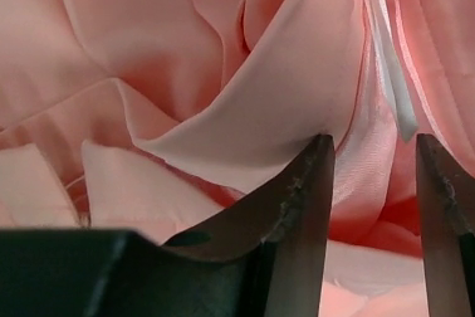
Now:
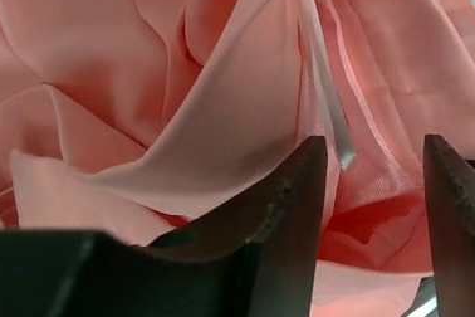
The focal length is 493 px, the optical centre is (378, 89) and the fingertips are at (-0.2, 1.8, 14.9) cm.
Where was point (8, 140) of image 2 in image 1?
[79, 131]
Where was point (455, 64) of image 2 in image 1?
out of view
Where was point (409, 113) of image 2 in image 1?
[464, 98]
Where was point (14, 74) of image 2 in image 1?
[84, 70]
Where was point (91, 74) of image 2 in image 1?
[153, 68]
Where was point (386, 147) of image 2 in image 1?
[440, 133]
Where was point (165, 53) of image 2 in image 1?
[220, 47]
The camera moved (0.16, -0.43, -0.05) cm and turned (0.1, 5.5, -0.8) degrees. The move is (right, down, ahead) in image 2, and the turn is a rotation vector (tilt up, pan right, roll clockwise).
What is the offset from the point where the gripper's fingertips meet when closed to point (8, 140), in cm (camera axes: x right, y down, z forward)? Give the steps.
Same point in image 1: (79, 131)
Lens distortion: small
Corrected for the turn = (79, 131) rotated by (-0.1, -5.5, 0.8) degrees = (9, 130)
Parallax in y = 130 - 140 = -10 px
Pixels from centre = 130 - 89 = 41 px
Depth = (focal length × move down - pixels from centre × move ahead) / parallax = (493 × (-0.43) - 41 × (-0.05)) / (-10) = (-211.99 - (-2.05)) / (-10) = -209.94 / (-10) = 21.0 cm
Right of the camera ≈ -16.0 cm
Down from the camera ≈ 2.2 cm
Offset = (right, down, depth) - fingertips = (-16.0, 2.2, 21.0) - (-0.2, 1.8, 14.9) = (-15.8, 0.4, 6.1) cm
Is that point where the fingertips would close? no
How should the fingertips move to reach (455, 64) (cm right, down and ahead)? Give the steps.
Same point in image 1: out of view, so can't triangulate
Depth ≈ 15.2 cm
Right of the camera = (x - centre x) × depth / focal length = (455 - 378) × 15.2 / 493 = 2.4 cm
Down from the camera = (y - centre y) × depth / focal length = (64 - 89) × 15.2 / 493 = -0.8 cm
Offset = (right, down, depth) - fingertips = (2.4, -0.8, 15.2) - (-0.2, 1.8, 14.9) = (2.6, -2.6, 0.3) cm
Is that point where the fingertips would close? no
